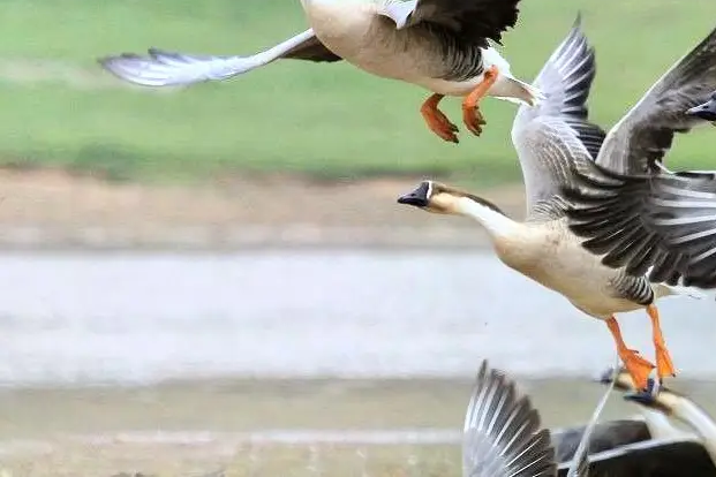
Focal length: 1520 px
The distance from the camera to the flying goose @ (379, 29) is 3.56 m.
